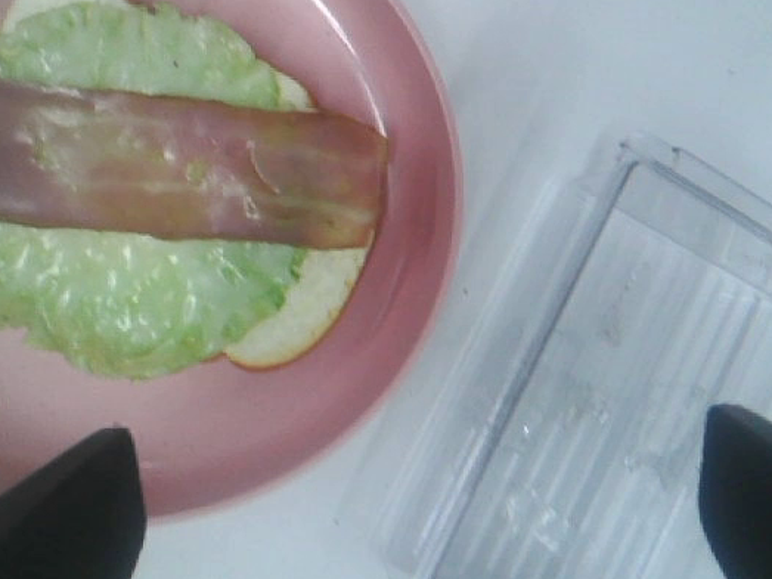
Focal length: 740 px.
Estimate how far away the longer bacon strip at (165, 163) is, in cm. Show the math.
Physical size ≈ 4.3 cm
Edges: (158, 237), (173, 98)
Apparent size = √((173 - 158)² + (237 - 98)²) = 140 px
Distance = focal length · physical size / apparent size = 740 · 4.3 / 140 = 22.7 cm
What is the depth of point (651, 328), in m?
0.321
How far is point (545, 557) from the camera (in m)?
0.316
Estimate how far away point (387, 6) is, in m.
0.245
